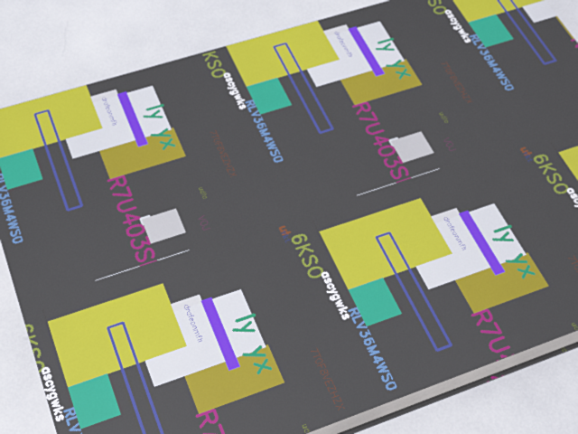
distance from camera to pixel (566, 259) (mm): 307
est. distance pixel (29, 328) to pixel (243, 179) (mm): 81
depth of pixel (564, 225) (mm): 314
